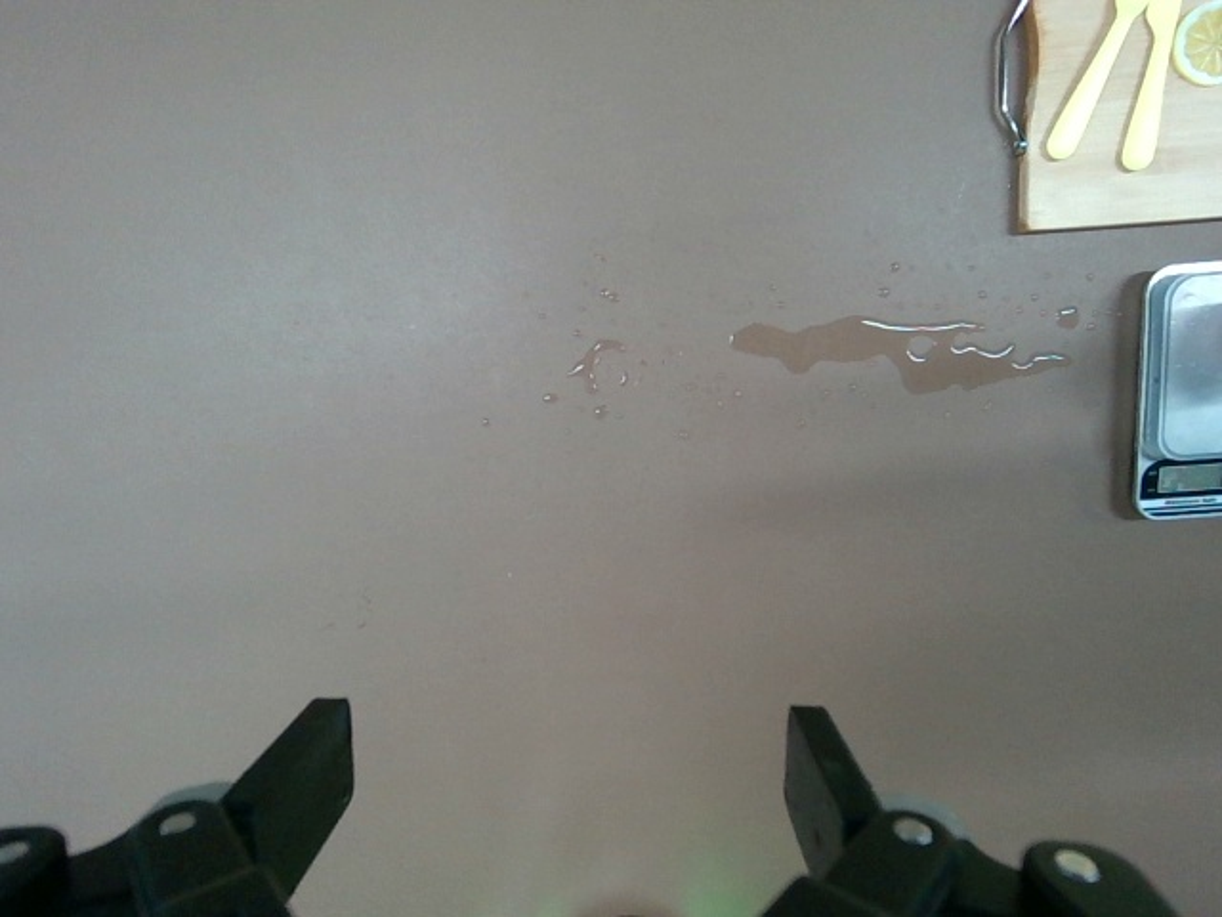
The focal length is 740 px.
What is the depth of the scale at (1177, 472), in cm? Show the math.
Physical span ≈ 20.1 cm
Edge pixels: (1178, 266), (1178, 516)
Apparent span = 516 - 266 = 250 px
Distance = focal length · physical span / apparent span = 740 · 20.1 / 250 = 59.5 cm
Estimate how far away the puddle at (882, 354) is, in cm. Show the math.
Physical span ≈ 27.7 cm
Edge pixels: (731, 346), (1069, 364)
Apparent span = √((1069 - 731)² + (364 - 346)²) = 338 px
Distance = focal length · physical span / apparent span = 740 · 27.7 / 338 = 60.6 cm
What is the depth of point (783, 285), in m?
0.592
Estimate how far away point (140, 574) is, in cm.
64.5
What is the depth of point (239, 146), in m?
0.576
